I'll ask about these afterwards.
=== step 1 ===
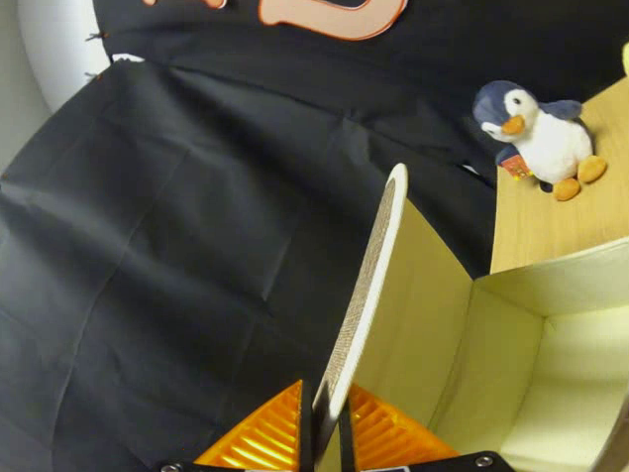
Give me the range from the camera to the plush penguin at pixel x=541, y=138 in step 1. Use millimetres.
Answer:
377
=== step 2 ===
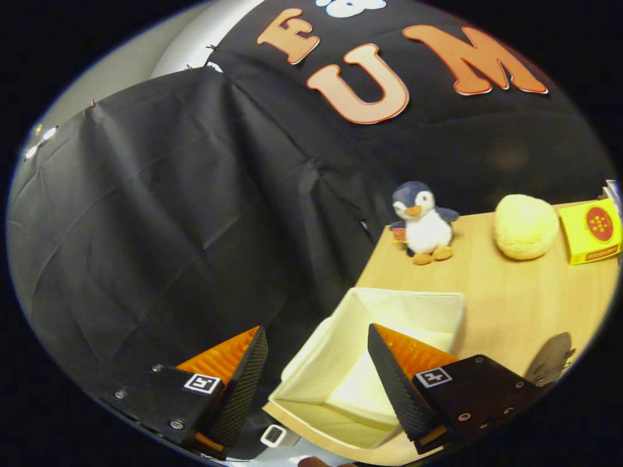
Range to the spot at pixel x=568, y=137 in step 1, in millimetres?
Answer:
352
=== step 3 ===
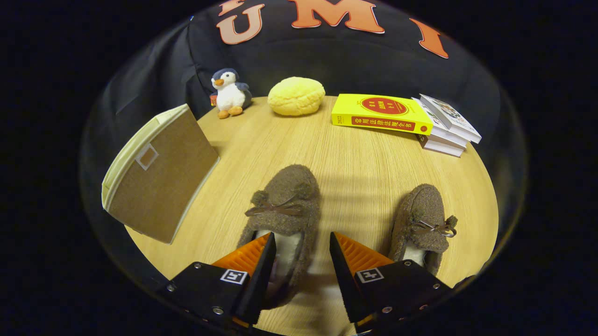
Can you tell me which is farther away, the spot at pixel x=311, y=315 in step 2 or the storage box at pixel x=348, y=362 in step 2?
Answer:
spot at pixel x=311, y=315 in step 2
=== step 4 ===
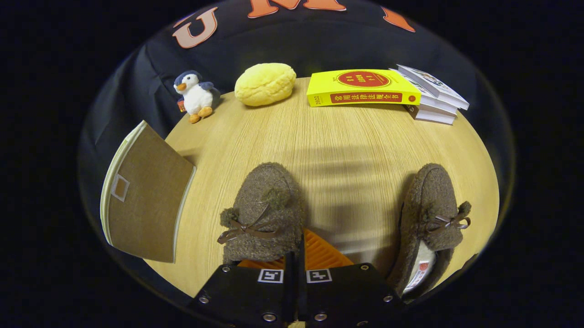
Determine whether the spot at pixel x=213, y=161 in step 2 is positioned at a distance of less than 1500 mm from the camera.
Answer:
yes
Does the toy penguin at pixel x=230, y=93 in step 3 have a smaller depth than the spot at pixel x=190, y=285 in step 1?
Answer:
yes
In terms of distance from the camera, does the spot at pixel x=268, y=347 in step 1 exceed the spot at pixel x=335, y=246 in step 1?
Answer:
no
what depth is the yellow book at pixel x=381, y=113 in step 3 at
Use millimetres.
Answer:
319
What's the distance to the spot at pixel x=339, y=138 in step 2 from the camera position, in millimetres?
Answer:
766
